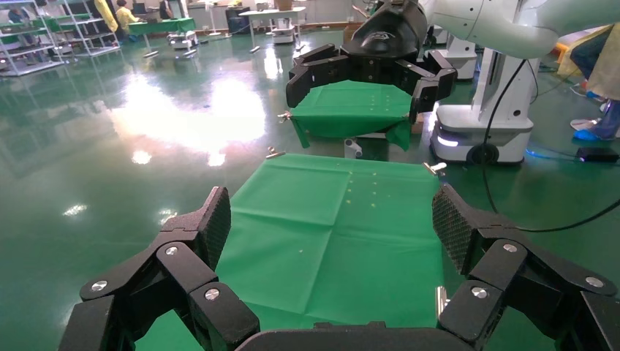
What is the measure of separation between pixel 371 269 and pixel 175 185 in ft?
5.92

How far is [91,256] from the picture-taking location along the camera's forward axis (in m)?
1.62

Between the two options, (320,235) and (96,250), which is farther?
(96,250)

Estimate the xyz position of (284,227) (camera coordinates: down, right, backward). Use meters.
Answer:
(0.123, -0.069, -0.825)

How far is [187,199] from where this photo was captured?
2039mm

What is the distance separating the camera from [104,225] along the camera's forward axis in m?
1.82

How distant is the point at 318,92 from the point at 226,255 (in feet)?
3.98

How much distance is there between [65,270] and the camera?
1.54 meters

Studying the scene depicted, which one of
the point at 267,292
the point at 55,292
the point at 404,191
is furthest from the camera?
the point at 55,292

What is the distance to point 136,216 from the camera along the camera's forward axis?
1.89m

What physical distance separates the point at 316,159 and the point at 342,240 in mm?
408

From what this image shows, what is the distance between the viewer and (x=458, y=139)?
6.623ft

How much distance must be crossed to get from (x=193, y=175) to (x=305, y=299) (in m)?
1.84

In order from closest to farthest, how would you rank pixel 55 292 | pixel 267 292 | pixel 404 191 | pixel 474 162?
pixel 267 292
pixel 404 191
pixel 55 292
pixel 474 162

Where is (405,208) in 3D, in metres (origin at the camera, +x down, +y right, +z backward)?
(0.082, 0.264, -0.887)

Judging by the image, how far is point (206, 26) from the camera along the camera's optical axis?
21.582 feet

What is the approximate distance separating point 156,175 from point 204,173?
0.34m

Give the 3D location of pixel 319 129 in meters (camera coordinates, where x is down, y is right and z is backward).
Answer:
(-0.243, 0.040, -1.541)

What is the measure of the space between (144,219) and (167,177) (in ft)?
1.49

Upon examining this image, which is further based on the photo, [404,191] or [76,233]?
[76,233]

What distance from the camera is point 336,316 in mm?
610

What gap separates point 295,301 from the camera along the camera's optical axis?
639 millimetres

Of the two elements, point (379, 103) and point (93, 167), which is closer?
point (379, 103)
